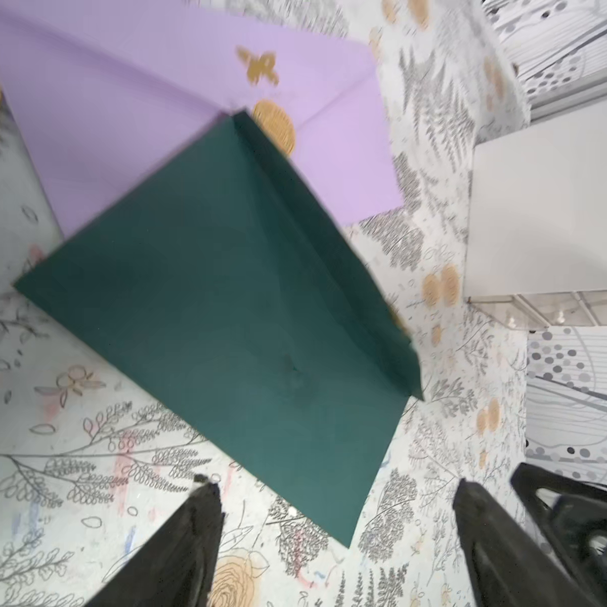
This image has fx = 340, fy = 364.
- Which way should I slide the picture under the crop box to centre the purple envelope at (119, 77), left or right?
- Right.
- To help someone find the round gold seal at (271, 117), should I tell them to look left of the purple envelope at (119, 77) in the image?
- No.
